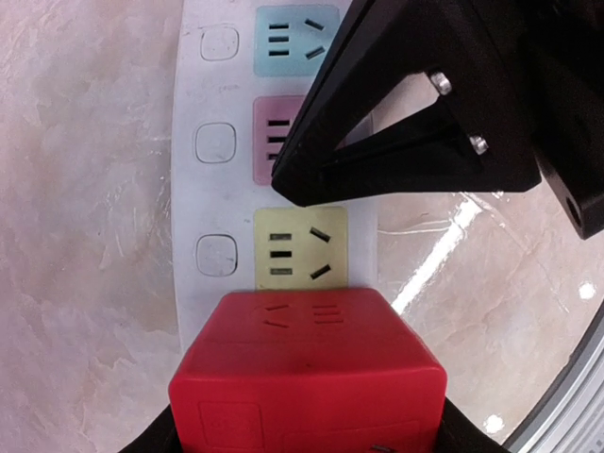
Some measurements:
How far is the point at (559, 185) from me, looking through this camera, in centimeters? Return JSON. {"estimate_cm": 6.3}
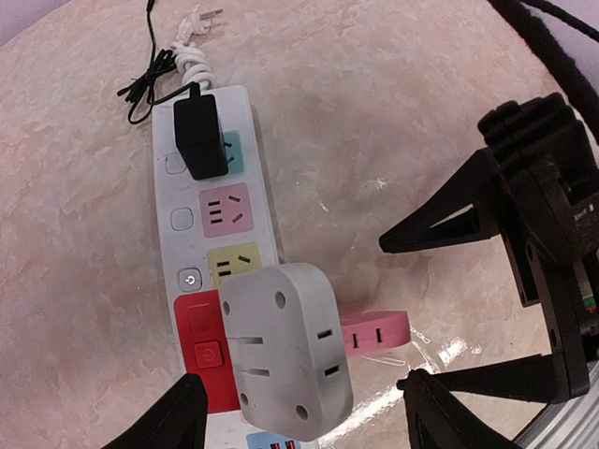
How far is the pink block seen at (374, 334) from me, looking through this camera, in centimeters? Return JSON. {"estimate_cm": 15.4}
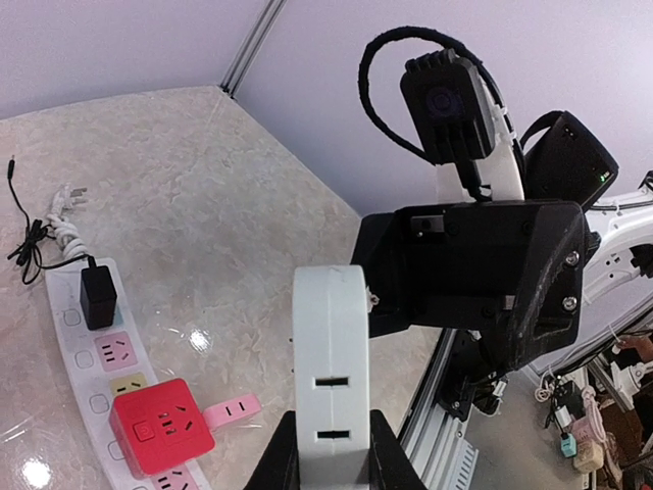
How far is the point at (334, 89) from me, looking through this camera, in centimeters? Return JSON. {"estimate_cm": 70.9}
